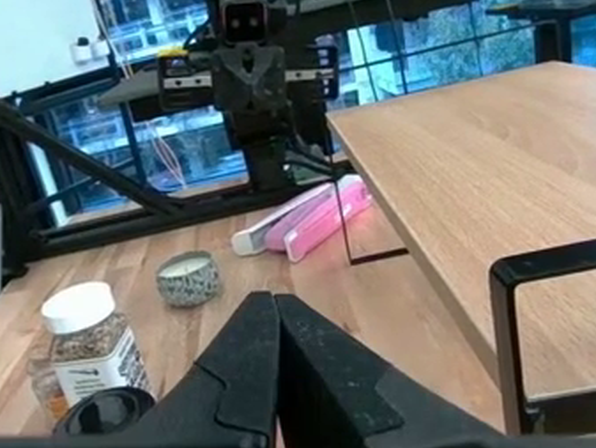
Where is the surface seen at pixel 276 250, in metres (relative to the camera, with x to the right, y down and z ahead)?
(-0.025, 0.029, 0.632)

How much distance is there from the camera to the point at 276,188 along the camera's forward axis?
78.4cm

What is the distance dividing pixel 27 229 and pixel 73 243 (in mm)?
68

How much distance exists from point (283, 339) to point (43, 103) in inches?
124.99

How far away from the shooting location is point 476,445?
0.132 ft

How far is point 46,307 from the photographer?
13.41 inches

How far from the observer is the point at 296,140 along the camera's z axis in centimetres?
77.8

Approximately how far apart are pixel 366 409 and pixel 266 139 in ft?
2.289

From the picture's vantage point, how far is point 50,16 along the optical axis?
9.149ft

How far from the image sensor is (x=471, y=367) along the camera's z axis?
0.390m

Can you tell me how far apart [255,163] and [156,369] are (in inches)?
14.54

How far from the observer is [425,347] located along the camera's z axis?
0.417 m

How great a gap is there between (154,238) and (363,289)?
34.8 centimetres

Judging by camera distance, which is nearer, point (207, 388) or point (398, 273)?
point (207, 388)

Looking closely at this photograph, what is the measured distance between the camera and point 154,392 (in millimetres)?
424

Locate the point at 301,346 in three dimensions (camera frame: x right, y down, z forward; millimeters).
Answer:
(0, 17, 82)

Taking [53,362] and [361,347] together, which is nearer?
[361,347]

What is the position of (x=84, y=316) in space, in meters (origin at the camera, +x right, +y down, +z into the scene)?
(-0.129, 0.056, 0.331)

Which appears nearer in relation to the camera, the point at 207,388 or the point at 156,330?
the point at 207,388

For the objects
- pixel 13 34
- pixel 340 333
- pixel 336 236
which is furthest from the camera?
pixel 13 34

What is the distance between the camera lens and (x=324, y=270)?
566mm

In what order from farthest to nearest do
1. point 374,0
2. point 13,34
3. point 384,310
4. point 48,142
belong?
point 13,34
point 374,0
point 48,142
point 384,310

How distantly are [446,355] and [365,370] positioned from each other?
1.152ft
